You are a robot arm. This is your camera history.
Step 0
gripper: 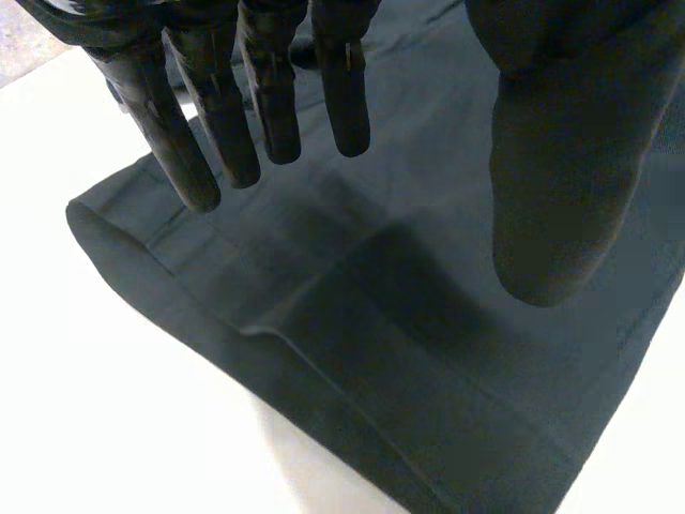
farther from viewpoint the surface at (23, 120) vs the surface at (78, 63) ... The surface at (78, 63).
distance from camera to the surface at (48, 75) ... 58 centimeters.
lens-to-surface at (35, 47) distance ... 63 centimeters.
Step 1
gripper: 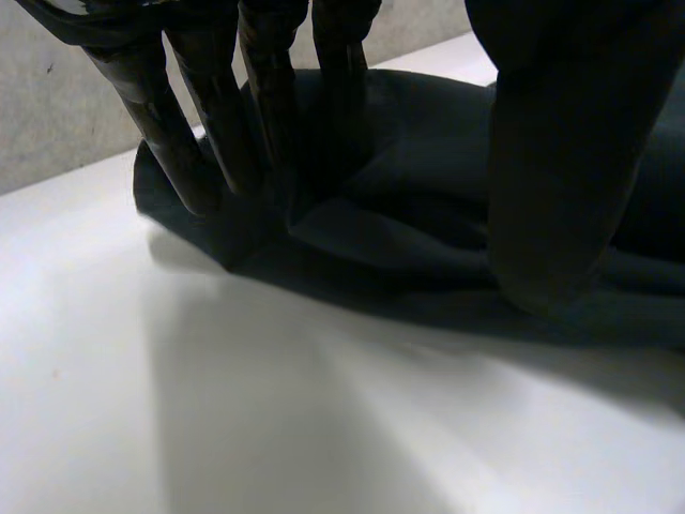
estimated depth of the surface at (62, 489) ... 13 centimeters.
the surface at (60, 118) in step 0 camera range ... 45 centimeters.
